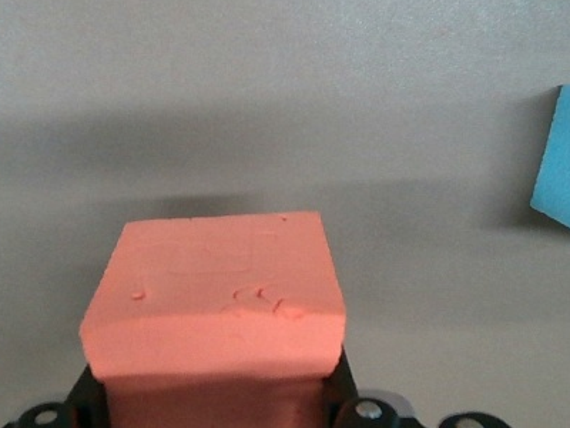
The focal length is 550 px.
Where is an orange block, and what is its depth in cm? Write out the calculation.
Location: (213, 327)
Opposite edges: (86, 355), (338, 355)
Apparent size = 338 − 86 = 252 px
True size ≈ 5.8 cm
Distance from the camera = focal length × true size ÷ apparent size = 550 × 5.8 ÷ 252 = 12.7 cm
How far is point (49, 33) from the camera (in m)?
0.258
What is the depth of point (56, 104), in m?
0.263
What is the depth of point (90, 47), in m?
0.258
